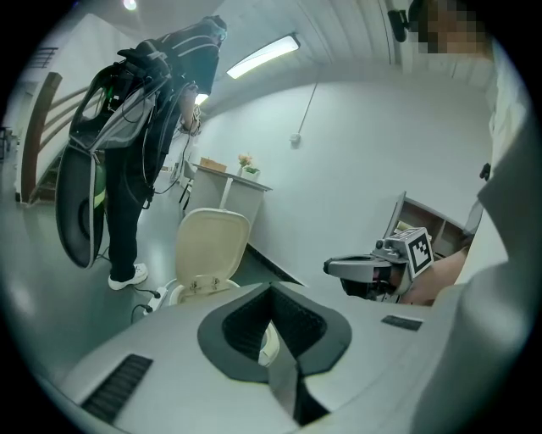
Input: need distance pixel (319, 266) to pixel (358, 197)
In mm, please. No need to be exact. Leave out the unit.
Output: 662
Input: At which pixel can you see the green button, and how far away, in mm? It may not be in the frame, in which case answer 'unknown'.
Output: unknown
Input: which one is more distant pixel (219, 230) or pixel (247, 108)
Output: pixel (247, 108)
